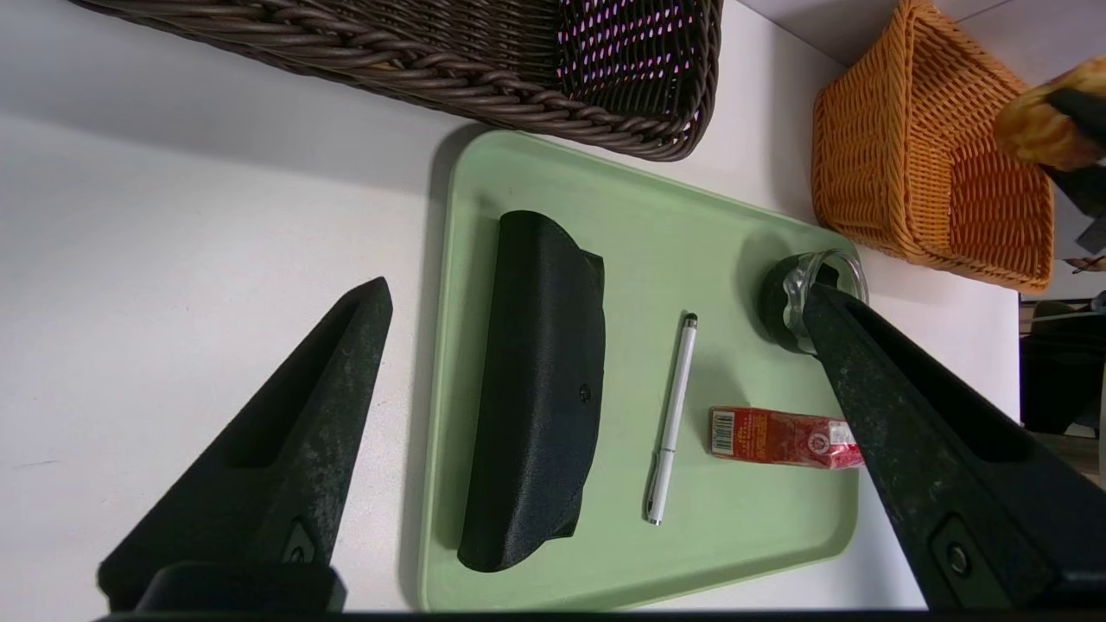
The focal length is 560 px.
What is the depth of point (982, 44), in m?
0.46
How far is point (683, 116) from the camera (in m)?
0.25
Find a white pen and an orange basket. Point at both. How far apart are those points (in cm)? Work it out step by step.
White pen: at (666, 454), depth ~ 35.8 cm
Orange basket: at (888, 167), depth ~ 39.0 cm
Gap in the image plane ~ 25.4 cm
Depth gap = 39.0 - 35.8 = 3.2 cm
Straight-line distance = sqrt(gap in the image plane**2 + depth gap**2) = sqrt(25.4**2 + 3.2**2) = 25.6 cm
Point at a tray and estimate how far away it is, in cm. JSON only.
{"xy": [758, 517], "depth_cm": 41.1}
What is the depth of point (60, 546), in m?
0.20
